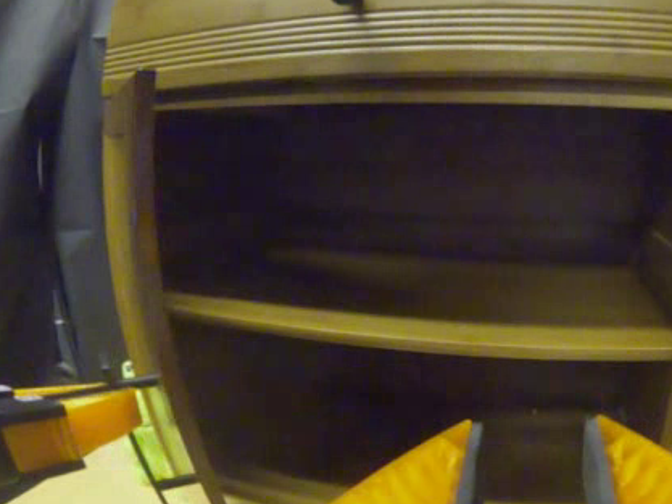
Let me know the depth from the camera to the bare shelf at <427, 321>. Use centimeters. About 48 cm.
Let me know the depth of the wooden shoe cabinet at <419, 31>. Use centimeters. About 33 cm.
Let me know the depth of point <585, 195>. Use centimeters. About 60 cm.
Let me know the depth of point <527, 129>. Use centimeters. About 61 cm.
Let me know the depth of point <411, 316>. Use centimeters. About 49 cm.
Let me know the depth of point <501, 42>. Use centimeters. About 31 cm.
